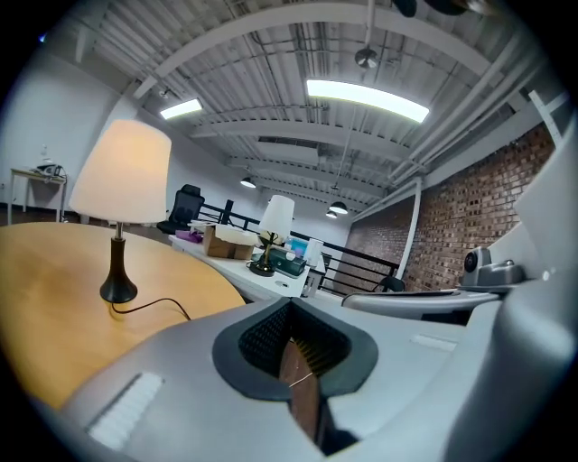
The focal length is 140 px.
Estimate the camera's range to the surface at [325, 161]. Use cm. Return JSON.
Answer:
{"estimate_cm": 280}
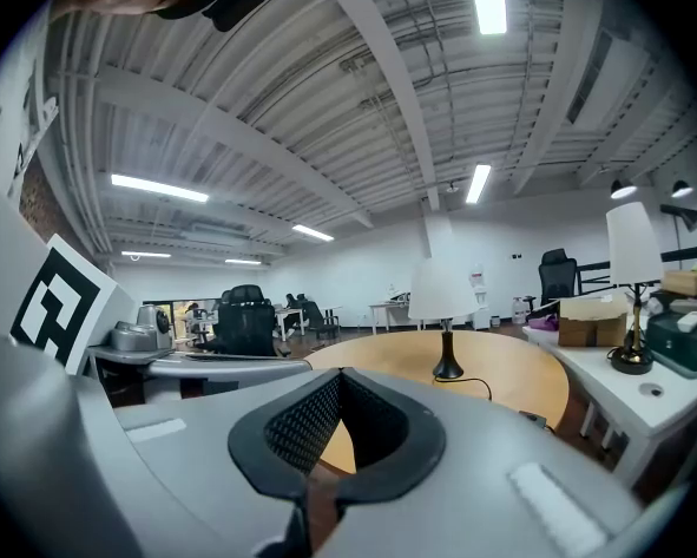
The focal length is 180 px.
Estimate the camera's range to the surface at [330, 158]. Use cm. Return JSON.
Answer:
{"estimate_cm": 233}
